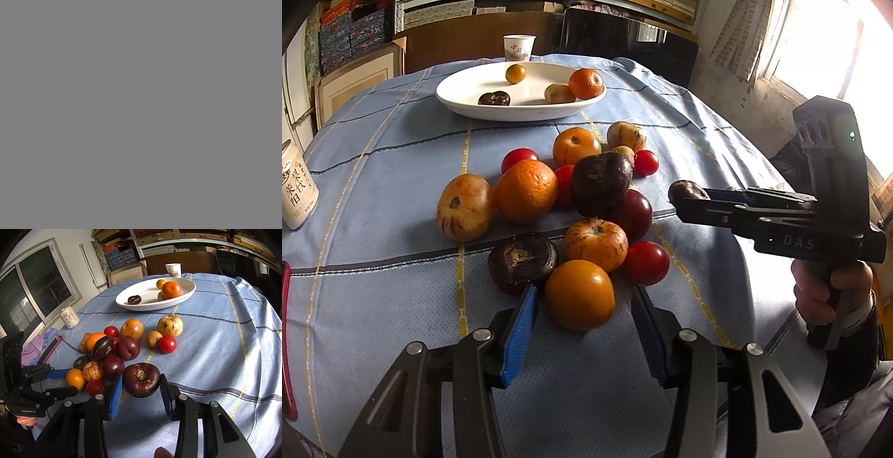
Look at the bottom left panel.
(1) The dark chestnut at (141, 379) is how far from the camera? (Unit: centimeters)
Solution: About 11.0 centimeters.
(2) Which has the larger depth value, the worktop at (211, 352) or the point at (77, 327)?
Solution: The point at (77, 327).
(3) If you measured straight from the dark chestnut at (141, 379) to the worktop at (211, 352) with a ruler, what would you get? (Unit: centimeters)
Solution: About 11.8 centimeters.
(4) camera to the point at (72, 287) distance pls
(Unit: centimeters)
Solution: About 108.2 centimeters.
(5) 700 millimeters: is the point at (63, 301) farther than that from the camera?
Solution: Yes.
